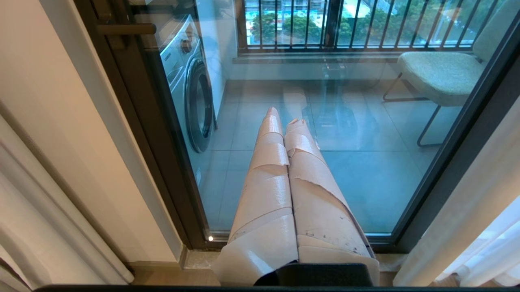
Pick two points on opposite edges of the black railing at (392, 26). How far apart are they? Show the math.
Real size: about 55.1 cm
Endpoints: (238, 26), (484, 26)
Size in pixels = 484 - 238 = 246 px
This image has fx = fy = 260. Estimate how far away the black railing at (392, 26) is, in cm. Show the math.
Distance = focal length * real size / size in pixels = 260 * 55.1 / 246 = 58.2 cm
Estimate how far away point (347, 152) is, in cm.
86.7
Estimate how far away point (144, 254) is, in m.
1.07
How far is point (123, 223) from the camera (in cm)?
91.7
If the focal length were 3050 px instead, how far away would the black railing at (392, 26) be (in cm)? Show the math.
Distance = focal length * real size / size in pixels = 3050 * 55.1 / 246 = 683.2 cm
